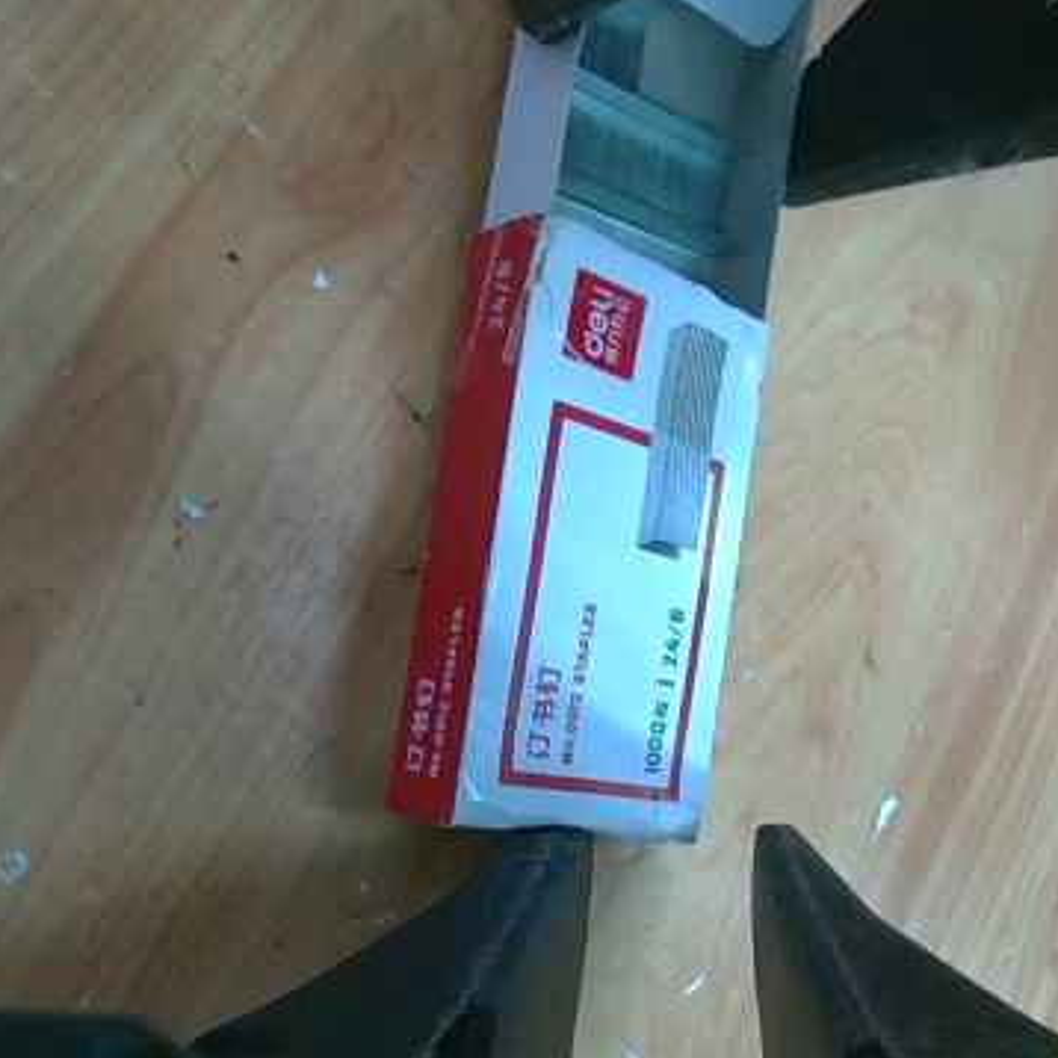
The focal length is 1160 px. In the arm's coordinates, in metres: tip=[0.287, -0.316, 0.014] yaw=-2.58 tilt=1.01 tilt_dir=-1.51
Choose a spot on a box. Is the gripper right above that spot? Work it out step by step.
Box: pixel (562, 695)
Spot straight below the gripper: (656, 836)
Gap right in the picture ≈ -0.019 m
Gap up in the picture ≈ 0.019 m
Picture right, in the arm's axes = (cos(yaw), sin(yaw)) = (cos(-2.58), sin(-2.58)) = (-0.846, -0.533)
Picture up, in the arm's axes = (-sin(yaw), cos(yaw)) = (0.533, -0.846)
Move = gap right × picture right + gap up × picture up = -0.019 × (-0.846, -0.533) + 0.019 × (0.533, -0.846) = (0.026, -0.006) m
Goal = tip + move = (0.287, -0.316) + (0.026, -0.006) = (0.313, -0.322) m
Distance to move = √(0.026² + (-0.006)²) = 0.027 m
Lined up (within 0.02 m)? 0.027 ≥ 0.02, so no
